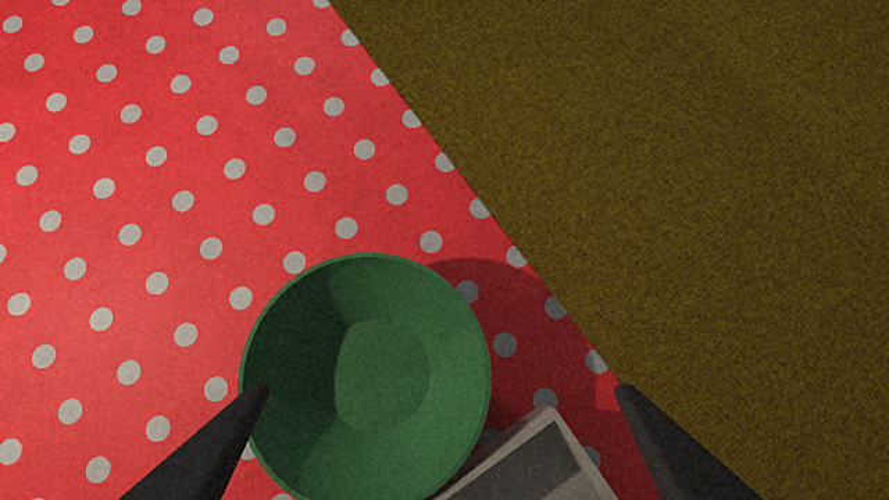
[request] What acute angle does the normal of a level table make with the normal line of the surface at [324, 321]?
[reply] 43 degrees
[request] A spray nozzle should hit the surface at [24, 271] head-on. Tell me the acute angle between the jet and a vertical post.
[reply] 0 degrees
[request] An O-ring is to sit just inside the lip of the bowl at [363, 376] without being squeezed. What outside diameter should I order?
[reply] 17.6 cm
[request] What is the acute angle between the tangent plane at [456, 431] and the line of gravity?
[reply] 39 degrees
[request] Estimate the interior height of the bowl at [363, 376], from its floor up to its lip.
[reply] 5.0 cm
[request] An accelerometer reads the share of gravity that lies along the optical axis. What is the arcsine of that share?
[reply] 77 degrees
